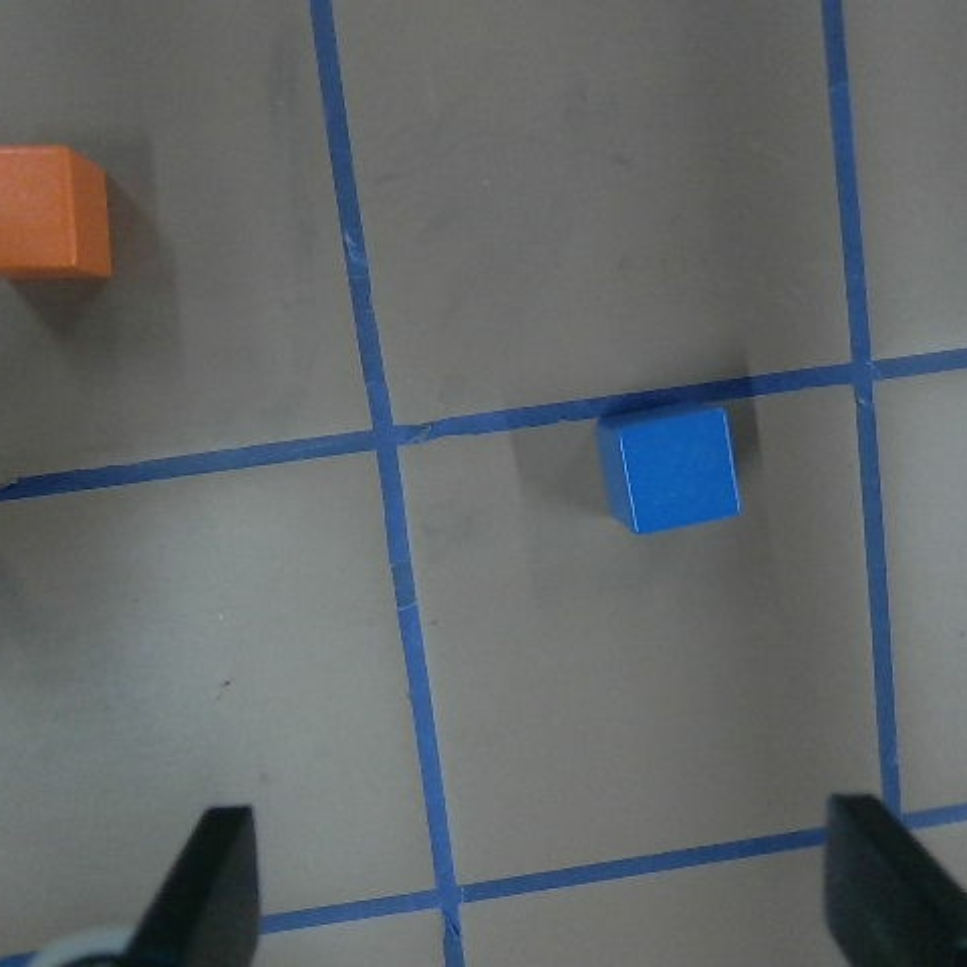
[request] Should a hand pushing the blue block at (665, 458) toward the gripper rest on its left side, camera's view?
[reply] No.
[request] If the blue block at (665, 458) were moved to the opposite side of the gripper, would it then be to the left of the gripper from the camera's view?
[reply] Yes.
